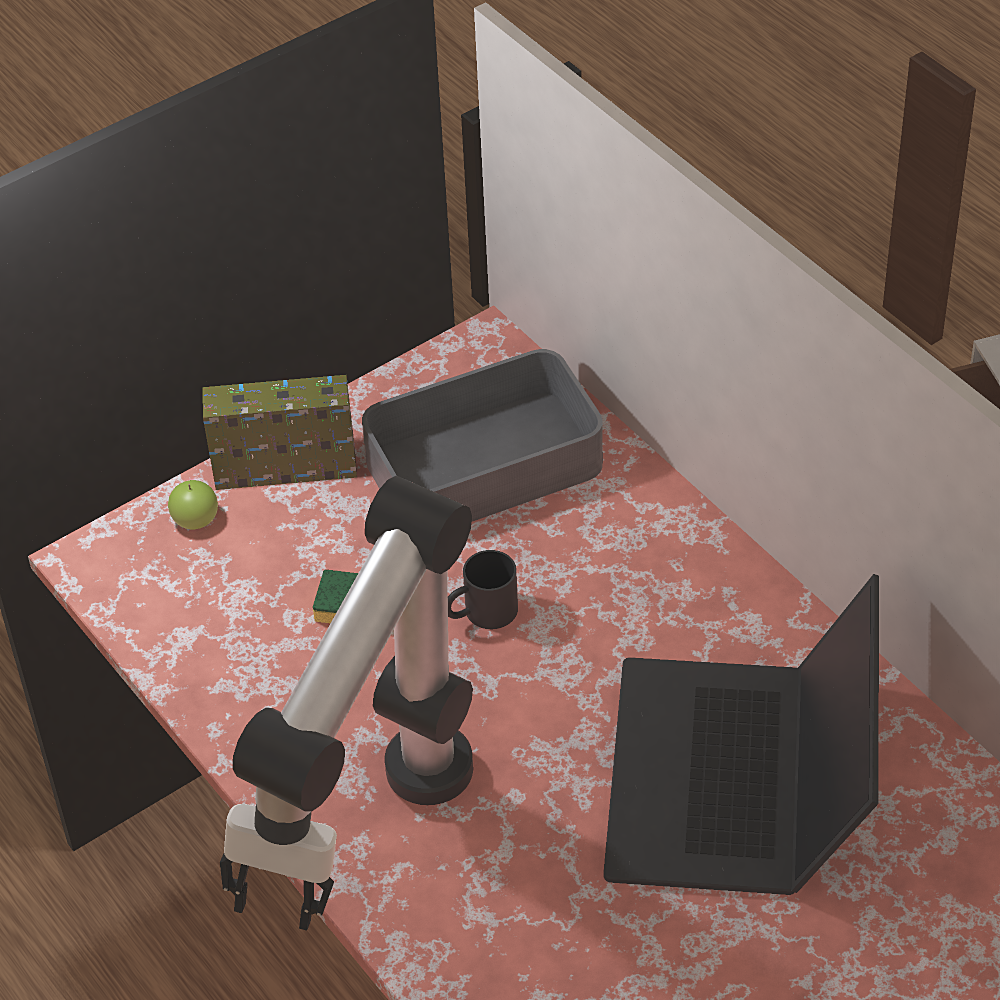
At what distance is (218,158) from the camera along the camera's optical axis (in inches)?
137.25

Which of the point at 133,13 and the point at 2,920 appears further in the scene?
the point at 133,13

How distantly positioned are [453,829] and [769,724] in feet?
1.438

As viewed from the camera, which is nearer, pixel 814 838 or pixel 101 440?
pixel 814 838

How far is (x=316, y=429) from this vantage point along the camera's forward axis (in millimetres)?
3517

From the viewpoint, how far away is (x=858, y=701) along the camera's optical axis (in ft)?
10.094

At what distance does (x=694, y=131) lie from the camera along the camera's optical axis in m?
5.480

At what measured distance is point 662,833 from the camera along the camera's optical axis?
3.153m

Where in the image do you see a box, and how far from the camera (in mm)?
(279, 432), 3515 mm

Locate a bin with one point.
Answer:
(490, 434)

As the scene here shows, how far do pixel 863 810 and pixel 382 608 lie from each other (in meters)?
0.625

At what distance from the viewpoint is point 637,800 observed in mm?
3188

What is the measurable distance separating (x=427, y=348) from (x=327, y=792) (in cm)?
111.7

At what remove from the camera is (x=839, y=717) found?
10.238 ft

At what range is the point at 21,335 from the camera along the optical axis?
3457 mm

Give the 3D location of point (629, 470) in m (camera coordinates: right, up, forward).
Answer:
(0.187, 0.043, 3.590)

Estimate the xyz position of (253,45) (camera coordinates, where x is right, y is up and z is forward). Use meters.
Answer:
(-0.568, 1.047, 5.740)

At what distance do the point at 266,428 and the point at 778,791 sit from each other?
0.891 meters

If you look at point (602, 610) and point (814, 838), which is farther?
point (602, 610)
